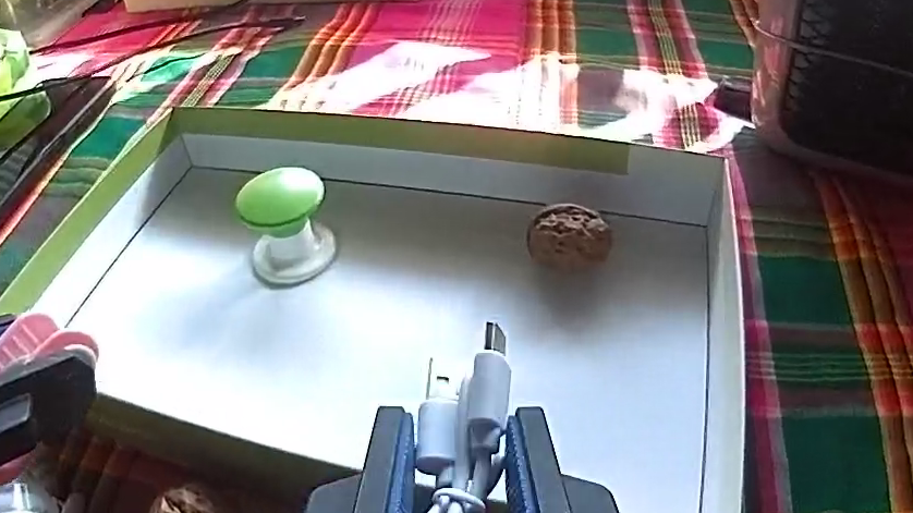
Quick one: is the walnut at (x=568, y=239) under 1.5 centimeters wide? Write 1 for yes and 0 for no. 0
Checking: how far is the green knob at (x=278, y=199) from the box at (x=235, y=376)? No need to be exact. 6 centimeters
